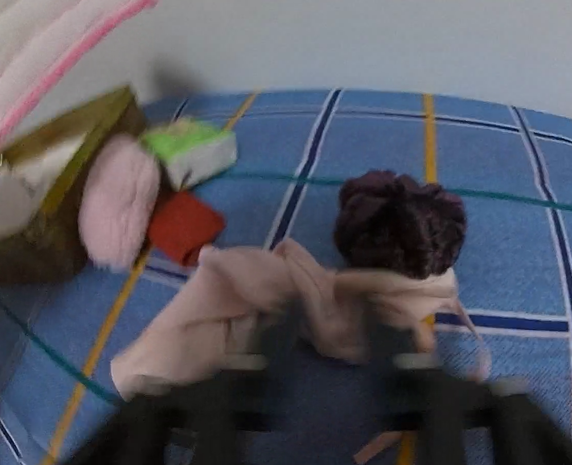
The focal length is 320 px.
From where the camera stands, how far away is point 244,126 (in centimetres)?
24.4

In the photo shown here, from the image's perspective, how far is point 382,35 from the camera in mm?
207

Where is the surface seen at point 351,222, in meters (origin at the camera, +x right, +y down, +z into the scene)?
(0.028, -0.004, 0.136)

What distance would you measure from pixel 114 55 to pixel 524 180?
432 mm

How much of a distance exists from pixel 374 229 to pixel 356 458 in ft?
0.308

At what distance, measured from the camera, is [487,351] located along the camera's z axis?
4.04 inches

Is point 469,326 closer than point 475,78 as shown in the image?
Yes

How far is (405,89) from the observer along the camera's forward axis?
237mm

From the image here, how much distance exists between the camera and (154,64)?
0.297 m

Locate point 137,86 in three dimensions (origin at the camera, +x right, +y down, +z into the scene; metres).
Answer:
(-0.190, -0.176, 0.329)

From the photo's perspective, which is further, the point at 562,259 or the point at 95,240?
the point at 95,240

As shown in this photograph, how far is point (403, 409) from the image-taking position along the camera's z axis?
2.36 inches

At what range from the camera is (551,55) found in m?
0.153

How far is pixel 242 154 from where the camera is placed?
21.9 cm

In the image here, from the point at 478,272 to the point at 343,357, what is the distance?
75 mm

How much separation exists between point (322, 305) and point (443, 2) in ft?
0.750

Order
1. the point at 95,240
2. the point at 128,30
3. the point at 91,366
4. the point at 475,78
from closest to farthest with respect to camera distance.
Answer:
the point at 91,366
the point at 95,240
the point at 475,78
the point at 128,30

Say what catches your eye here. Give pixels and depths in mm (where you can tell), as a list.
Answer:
- pale pink drawstring pouch [243, 303]: 115 mm
- fluffy pink ball [122, 206]: 144 mm
- dark purple knitted ball [400, 226]: 125 mm
- tin box [42, 242]
